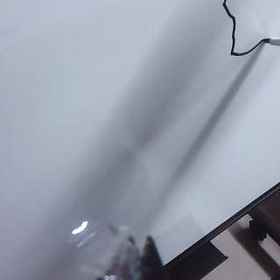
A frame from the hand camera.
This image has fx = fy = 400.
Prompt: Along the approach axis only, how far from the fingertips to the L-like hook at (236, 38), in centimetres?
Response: 25.4

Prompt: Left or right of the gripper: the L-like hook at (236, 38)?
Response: right

